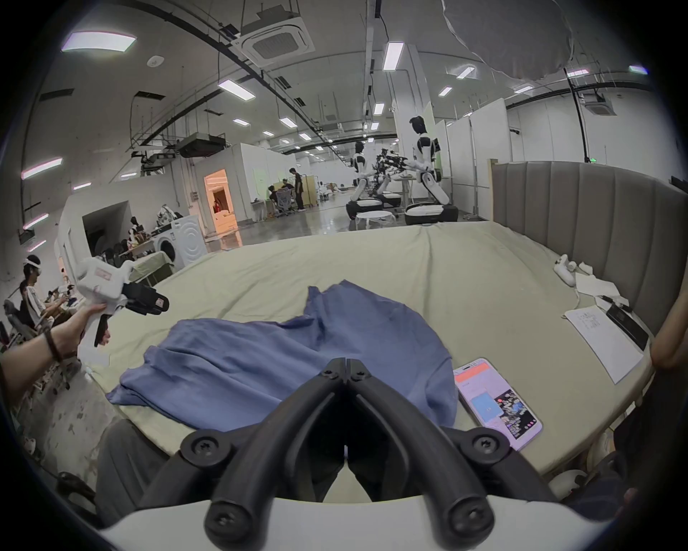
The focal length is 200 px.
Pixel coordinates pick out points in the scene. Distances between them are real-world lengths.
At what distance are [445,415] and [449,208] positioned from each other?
8.688 ft

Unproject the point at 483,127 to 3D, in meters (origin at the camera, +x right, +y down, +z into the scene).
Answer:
(2.009, -2.135, 1.950)

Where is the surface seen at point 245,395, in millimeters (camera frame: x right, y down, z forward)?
(-143, 176, 244)

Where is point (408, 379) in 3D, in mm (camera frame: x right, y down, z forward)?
(86, 137, 239)

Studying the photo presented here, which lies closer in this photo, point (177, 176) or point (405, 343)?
point (405, 343)

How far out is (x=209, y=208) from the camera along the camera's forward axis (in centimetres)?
661.3

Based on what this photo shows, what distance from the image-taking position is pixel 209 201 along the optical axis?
6.536 metres

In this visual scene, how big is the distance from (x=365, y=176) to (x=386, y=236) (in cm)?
317.0

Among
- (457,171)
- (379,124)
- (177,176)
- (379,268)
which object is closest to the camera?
(379,268)

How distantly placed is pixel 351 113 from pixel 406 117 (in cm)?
313.2

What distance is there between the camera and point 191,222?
2376mm

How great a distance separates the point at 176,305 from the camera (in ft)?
1.876

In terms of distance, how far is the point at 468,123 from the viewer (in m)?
2.288

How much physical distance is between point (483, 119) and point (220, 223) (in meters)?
8.492

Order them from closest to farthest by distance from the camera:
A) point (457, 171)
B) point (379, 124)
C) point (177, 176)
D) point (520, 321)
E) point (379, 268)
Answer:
point (520, 321)
point (379, 268)
point (457, 171)
point (177, 176)
point (379, 124)

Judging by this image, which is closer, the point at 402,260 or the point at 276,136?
the point at 402,260

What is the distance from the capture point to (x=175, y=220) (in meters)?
2.061

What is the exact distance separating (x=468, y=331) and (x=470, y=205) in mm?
3654

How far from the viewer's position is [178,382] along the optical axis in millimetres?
253

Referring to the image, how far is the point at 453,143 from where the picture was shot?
3037 millimetres

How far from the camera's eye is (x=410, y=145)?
4955mm

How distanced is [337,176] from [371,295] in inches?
312.02

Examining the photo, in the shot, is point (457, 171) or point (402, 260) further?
point (457, 171)
